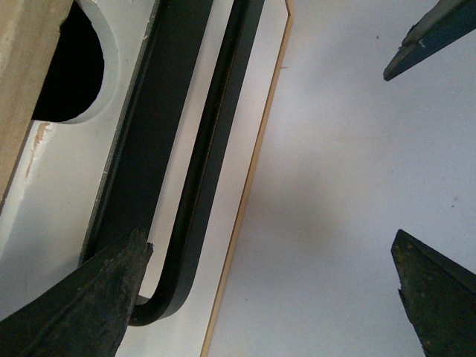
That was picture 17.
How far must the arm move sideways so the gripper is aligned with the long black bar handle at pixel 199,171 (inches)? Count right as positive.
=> -1
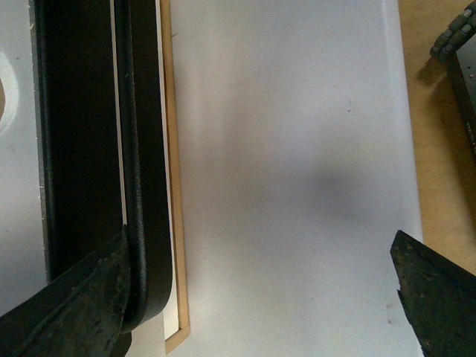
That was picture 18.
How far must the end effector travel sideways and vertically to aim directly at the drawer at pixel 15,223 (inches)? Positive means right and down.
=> [-3, 0]
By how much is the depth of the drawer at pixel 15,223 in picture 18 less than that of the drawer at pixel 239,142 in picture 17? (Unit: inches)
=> 6
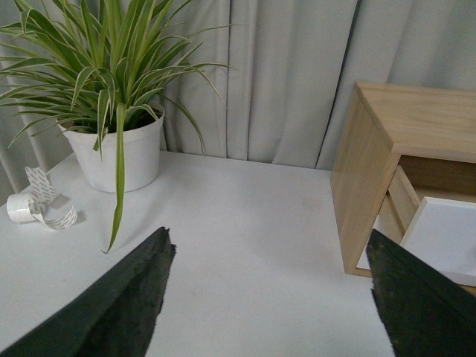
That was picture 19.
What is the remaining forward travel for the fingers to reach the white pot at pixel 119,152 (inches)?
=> 12
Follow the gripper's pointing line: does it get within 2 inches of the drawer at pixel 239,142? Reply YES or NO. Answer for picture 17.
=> YES.
